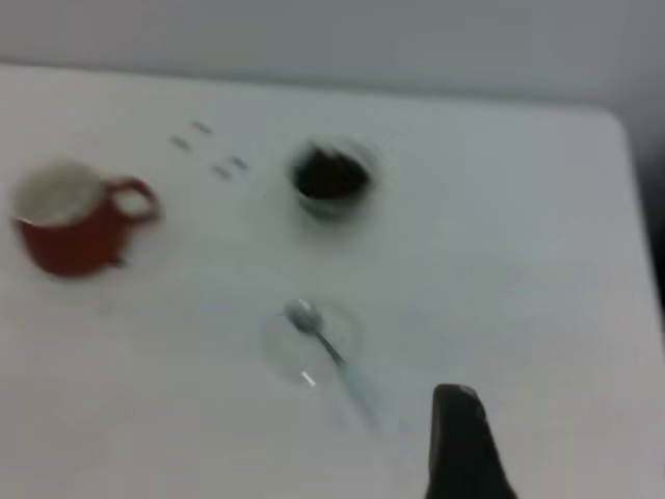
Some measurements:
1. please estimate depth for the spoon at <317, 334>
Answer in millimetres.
around 573 millimetres
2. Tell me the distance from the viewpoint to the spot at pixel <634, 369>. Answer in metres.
around 0.554 metres
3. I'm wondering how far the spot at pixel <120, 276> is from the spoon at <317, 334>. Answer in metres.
around 0.201 metres
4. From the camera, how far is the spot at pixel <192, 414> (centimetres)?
around 53.3 centimetres
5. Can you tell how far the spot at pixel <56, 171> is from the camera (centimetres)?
around 57.5 centimetres
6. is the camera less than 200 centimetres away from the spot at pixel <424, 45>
yes
